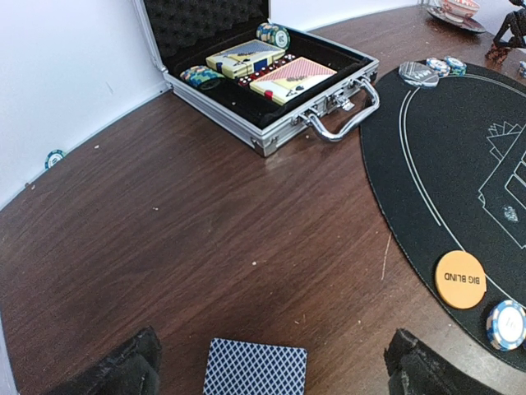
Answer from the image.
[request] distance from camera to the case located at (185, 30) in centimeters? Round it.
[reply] 32 centimetres
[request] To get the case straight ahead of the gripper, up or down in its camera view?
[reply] up
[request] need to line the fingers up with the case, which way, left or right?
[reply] left
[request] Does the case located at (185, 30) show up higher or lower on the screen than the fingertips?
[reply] higher
